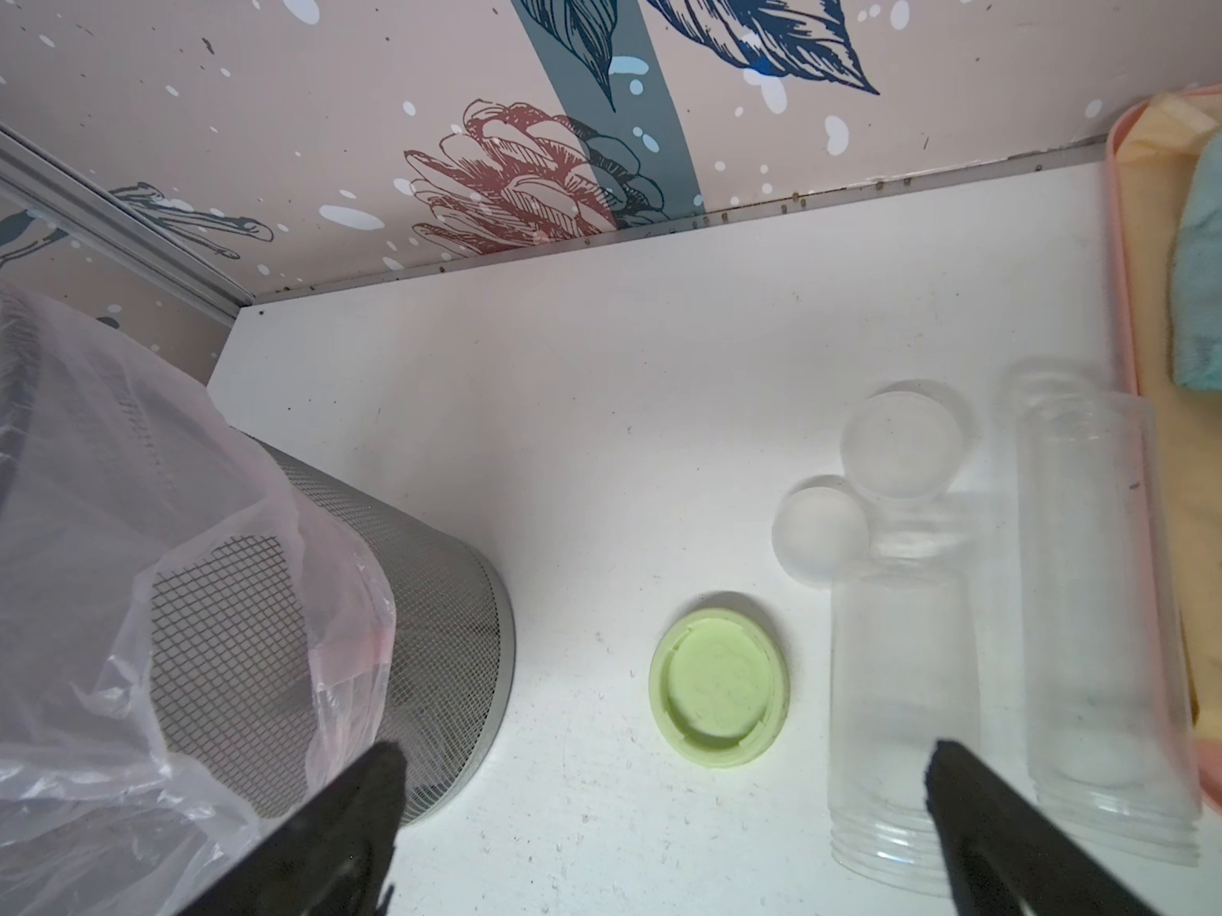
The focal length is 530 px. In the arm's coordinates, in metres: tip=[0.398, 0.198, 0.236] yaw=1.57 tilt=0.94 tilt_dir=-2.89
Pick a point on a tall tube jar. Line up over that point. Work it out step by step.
Tall tube jar: at (1098, 589)
Spot straight below the gripper: (799, 745)
Offset right in the picture ≈ 0.154 m
Offset up in the picture ≈ 0.068 m
Picture right, in the arm's axes = (cos(yaw), sin(yaw)) = (cos(1.57), sin(1.57)) = (0.001, 1.000)
Picture up, in the arm's axes = (-sin(yaw), cos(yaw)) = (-1.000, 0.001)
Move = offset right × picture right + offset up × picture up = 0.154 × (0.001, 1.000) + 0.068 × (-1.000, 0.001) = (-0.068, 0.154) m
Target = tip + move = (0.398, 0.198) + (-0.068, 0.154) = (0.330, 0.352) m
Length of the move = √((-0.068)² + 0.154²) = 0.168 m
Lined up to begin with (within 0.02 m)? 0.168 ≥ 0.02, so no
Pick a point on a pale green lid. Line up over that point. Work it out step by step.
Pale green lid: at (722, 680)
Spot straight below the gripper: (799, 745)
Offset right in the picture ≈ -0.039 m
Offset up in the picture ≈ 0.031 m
Picture right, in the arm's axes = (cos(yaw), sin(yaw)) = (cos(1.57), sin(1.57)) = (0.001, 1.000)
Picture up, in the arm's axes = (-sin(yaw), cos(yaw)) = (-1.000, 0.001)
Move = offset right × picture right + offset up × picture up = -0.039 × (0.001, 1.000) + 0.031 × (-1.000, 0.001) = (-0.031, -0.039) m
Target = tip + move = (0.398, 0.198) + (-0.031, -0.039) = (0.367, 0.159) m
Length of the move = √((-0.031)² + (-0.039)²) = 0.050 m
Lined up to begin with (within 0.02 m)? 0.050 ≥ 0.02, so no
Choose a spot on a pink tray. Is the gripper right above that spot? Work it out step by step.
Pink tray: at (1131, 326)
Spot straight below the gripper: (799, 745)
Offset right in the picture ≈ 0.203 m
Offset up in the picture ≈ 0.198 m
Picture right, in the arm's axes = (cos(yaw), sin(yaw)) = (cos(1.57), sin(1.57)) = (0.001, 1.000)
Picture up, in the arm's axes = (-sin(yaw), cos(yaw)) = (-1.000, 0.001)
Move = offset right × picture right + offset up × picture up = 0.203 × (0.001, 1.000) + 0.198 × (-1.000, 0.001) = (-0.198, 0.203) m
Target = tip + move = (0.398, 0.198) + (-0.198, 0.203) = (0.200, 0.401) m
Length of the move = √((-0.198)² + 0.203²) = 0.284 m
Lined up (within 0.02 m)? 0.284 ≥ 0.02, so no
